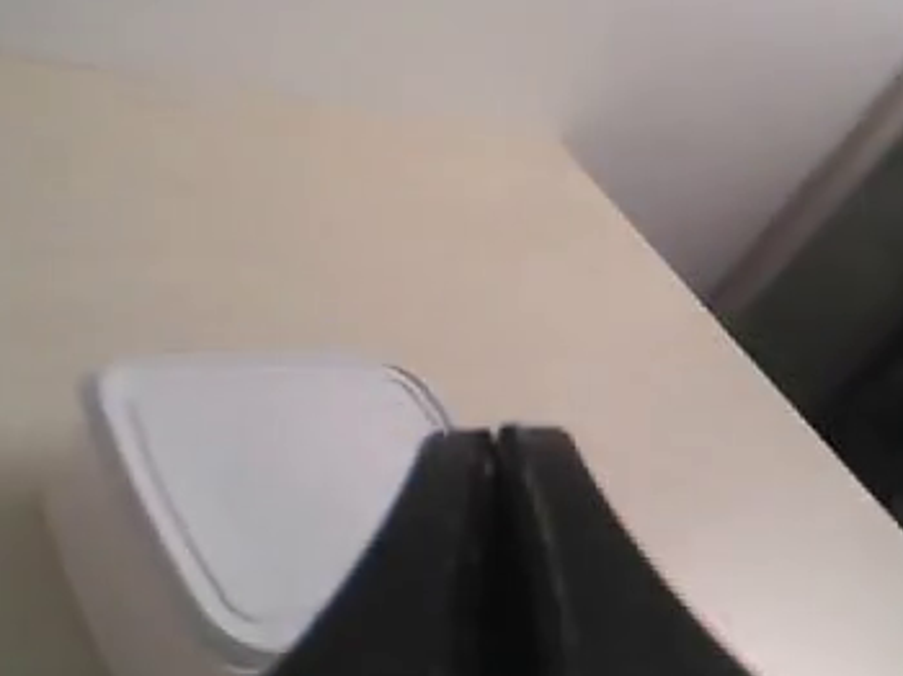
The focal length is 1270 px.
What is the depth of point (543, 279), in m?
0.919
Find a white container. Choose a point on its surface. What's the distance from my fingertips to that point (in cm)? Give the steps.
Where the fingertips would meet: pixel (498, 521), depth ≈ 12.0 cm
White container: pixel (236, 483), depth ≈ 47.9 cm
Ahead = object depth - fingertip depth = 47.9 - 12.0 = 35.9 cm
Right of the fingertips ≈ -9.4 cm
Down from the fingertips ≈ 8.1 cm
Distance = √(ahead² + right² + down²) = √(35.9² + (-9.4)² + 8.1²) = 38.0 cm
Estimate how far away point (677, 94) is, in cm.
123.4
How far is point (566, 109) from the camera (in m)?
1.135
